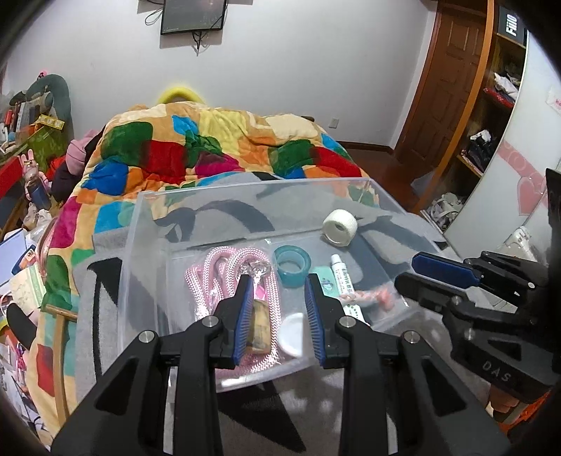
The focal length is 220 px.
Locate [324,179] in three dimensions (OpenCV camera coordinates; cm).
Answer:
(4.6, -4.9, 22.1)

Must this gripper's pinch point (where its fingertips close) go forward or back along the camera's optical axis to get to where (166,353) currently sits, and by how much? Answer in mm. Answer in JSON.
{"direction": "back", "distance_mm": 69}

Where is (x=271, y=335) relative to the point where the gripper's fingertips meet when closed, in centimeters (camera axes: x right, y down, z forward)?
(-0.6, 4.1, 0.5)

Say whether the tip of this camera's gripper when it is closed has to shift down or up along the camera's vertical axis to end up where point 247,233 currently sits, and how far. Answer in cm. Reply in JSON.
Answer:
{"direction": "up", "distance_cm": 2.8}

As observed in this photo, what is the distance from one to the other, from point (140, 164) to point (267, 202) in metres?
0.458

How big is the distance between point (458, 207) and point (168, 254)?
5.502 feet

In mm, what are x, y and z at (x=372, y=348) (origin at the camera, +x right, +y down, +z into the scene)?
(32, 42, 61)

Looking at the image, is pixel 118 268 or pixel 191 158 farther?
pixel 191 158

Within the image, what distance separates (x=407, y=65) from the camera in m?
1.413

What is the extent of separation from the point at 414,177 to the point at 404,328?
2.163m

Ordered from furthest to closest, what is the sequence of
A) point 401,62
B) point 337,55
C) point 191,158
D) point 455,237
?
point 401,62 → point 337,55 → point 455,237 → point 191,158

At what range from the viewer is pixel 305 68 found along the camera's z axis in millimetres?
1316

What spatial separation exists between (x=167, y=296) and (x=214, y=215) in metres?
0.091

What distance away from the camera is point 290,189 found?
0.696 ft

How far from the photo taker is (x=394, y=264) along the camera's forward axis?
0.228 meters

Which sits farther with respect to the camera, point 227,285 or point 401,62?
point 401,62

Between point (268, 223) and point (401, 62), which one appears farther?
point (401, 62)

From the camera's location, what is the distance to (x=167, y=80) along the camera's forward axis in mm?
1055

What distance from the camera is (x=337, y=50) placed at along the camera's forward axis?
1.237 m

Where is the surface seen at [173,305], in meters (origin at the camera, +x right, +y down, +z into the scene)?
(-0.097, 0.071, 0.167)

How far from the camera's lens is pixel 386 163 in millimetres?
1963

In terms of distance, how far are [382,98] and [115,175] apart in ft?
7.269

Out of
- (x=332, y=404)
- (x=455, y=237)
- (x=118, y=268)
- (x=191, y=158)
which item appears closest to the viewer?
(x=332, y=404)

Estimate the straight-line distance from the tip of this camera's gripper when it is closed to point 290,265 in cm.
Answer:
7.6

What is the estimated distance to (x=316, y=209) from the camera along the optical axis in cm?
24.2

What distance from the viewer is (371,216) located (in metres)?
0.249

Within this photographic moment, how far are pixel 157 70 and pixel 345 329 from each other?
163.0 cm
